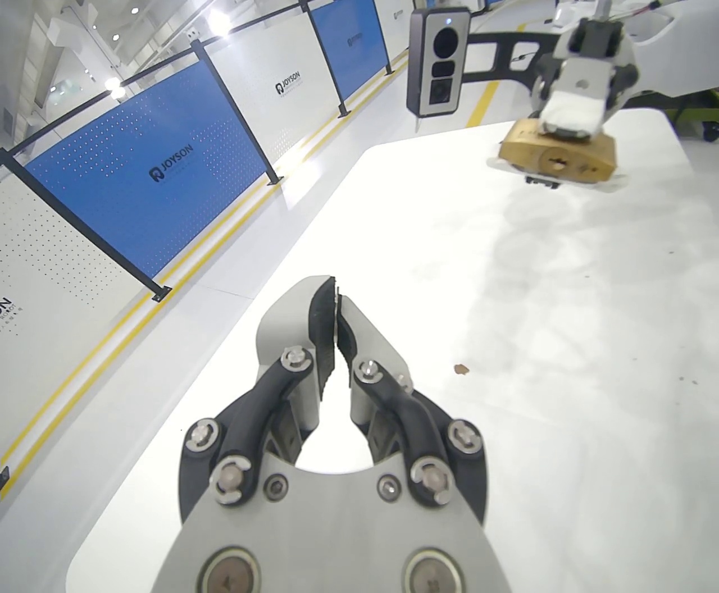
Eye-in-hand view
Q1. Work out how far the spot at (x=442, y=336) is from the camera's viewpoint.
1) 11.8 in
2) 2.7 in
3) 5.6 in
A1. 1

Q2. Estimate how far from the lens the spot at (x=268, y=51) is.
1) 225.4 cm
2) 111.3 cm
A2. 1

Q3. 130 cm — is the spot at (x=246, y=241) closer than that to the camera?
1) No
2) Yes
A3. 1

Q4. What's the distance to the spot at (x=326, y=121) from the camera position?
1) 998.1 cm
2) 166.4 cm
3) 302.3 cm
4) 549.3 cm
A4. 3

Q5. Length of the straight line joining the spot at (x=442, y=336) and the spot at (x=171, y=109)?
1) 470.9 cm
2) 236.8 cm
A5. 2

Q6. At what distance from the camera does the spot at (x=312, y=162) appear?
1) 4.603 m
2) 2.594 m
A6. 2

